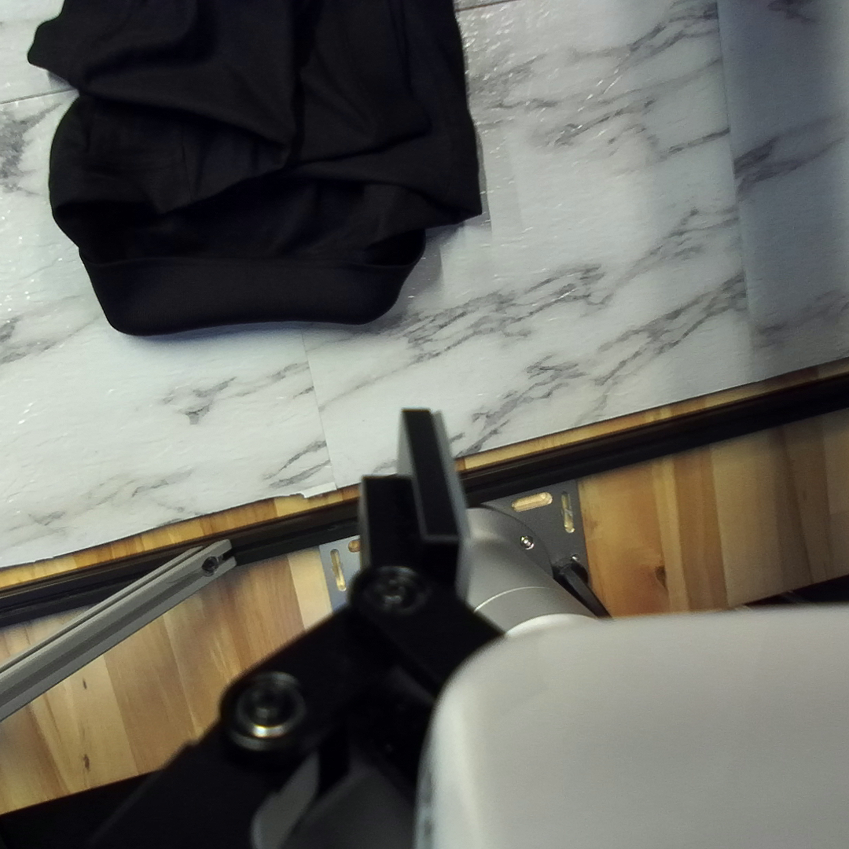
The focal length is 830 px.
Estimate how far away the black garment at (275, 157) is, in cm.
49.0
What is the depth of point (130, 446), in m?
0.53
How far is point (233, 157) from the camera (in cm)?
48.1
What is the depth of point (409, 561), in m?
0.11
